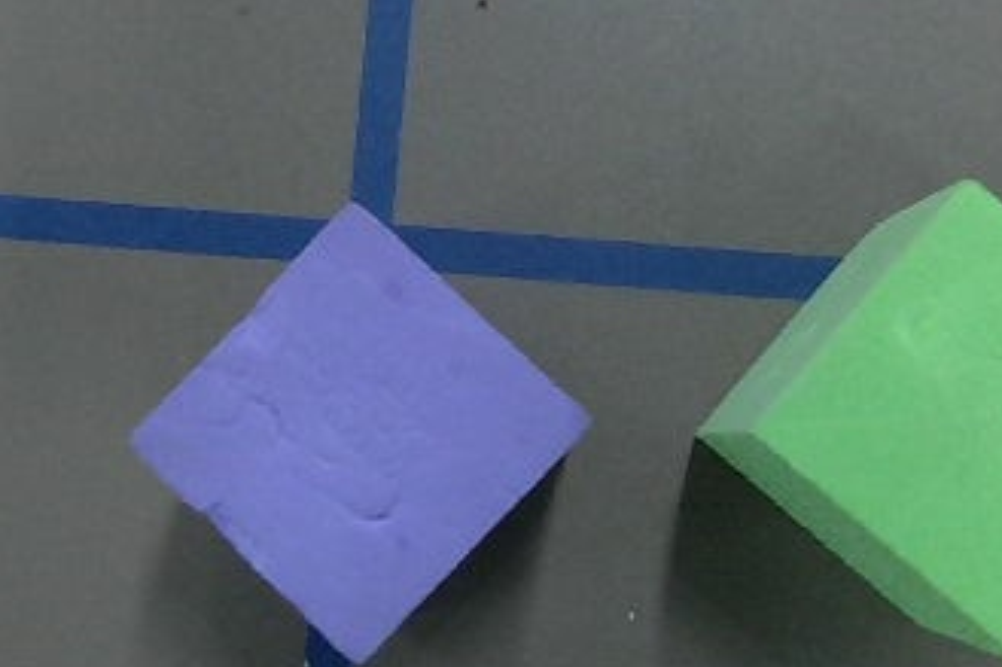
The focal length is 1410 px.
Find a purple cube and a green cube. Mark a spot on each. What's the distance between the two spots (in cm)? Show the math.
Purple cube: at (363, 427), depth: about 24.9 cm
Green cube: at (966, 412), depth: about 24.1 cm
Gap in the image plane: about 10.4 cm
Depth gap = 24.9 - 24.1 = 0.8 cm
Distance = sqrt(gap in the image plane^2 + depth gap^2) = sqrt(10.4^2 + 0.8^2) = 10.4 cm
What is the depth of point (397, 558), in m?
0.24
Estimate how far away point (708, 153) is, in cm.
30.9
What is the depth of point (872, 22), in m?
0.31
